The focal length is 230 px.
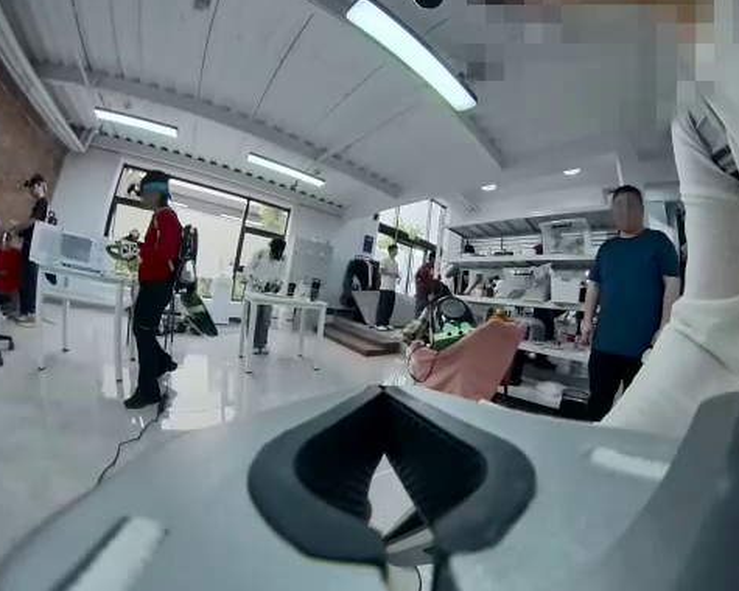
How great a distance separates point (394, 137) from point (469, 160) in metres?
1.090

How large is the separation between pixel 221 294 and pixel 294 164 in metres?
2.582

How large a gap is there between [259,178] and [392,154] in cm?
276.3

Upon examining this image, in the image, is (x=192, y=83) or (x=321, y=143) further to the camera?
(x=321, y=143)

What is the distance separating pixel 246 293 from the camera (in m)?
2.389

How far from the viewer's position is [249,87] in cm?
173.8

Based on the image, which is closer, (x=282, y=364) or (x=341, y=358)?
(x=282, y=364)

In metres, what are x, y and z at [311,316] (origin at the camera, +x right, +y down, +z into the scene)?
(-1.189, 0.445, 4.790)

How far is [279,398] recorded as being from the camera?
1.778 meters

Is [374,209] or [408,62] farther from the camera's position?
[374,209]

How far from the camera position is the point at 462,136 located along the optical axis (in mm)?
2236

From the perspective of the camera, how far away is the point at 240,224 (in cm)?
429.1

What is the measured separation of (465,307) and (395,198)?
3.042m

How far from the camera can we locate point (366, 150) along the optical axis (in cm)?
283.5

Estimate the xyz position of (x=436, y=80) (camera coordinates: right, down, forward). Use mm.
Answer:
(471, -1528, 1221)

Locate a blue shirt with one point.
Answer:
(630, 290)

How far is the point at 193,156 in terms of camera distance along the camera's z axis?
3.142 m

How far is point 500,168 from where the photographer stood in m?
2.424
